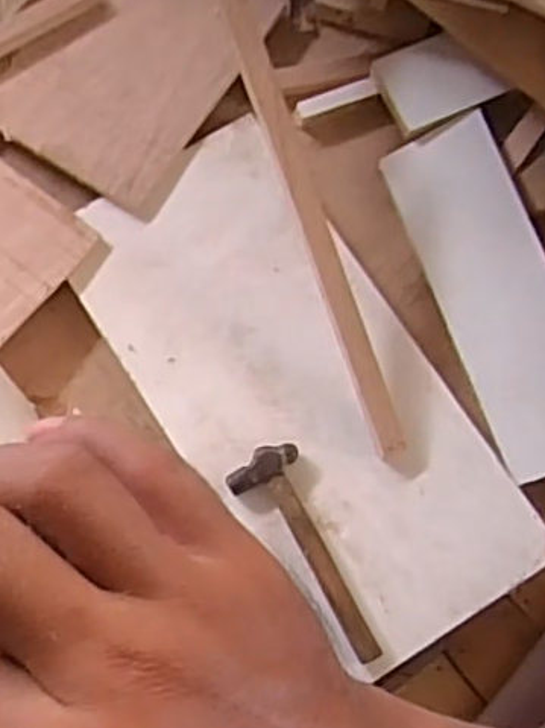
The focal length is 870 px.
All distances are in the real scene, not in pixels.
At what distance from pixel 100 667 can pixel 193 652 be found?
0.021m

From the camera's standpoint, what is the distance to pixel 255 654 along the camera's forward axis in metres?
0.195

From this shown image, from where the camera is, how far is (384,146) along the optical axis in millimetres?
807

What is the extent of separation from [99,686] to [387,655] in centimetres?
53.7

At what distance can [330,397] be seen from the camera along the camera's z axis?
0.730m

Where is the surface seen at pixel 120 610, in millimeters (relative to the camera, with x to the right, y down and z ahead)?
(-32, 52, 179)

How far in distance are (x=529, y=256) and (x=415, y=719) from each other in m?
0.594

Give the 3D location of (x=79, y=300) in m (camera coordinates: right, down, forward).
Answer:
(-0.167, -0.054, 0.755)

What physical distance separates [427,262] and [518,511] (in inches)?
9.14

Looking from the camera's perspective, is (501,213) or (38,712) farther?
(501,213)

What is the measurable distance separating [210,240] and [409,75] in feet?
0.771

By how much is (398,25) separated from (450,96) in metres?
0.105

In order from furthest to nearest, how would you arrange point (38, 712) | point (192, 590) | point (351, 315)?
point (351, 315), point (192, 590), point (38, 712)

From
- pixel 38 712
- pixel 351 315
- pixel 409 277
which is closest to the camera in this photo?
pixel 38 712

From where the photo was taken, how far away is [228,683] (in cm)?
18.5

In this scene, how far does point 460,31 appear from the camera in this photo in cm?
79.8

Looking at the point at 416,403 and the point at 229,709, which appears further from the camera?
the point at 416,403

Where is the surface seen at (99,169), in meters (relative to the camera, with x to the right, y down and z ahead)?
(-0.152, -0.168, 0.780)

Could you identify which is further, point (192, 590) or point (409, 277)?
point (409, 277)

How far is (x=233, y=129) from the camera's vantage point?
0.808m

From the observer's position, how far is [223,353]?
742 millimetres

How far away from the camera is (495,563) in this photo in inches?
27.25

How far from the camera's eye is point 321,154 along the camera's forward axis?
32.19 inches
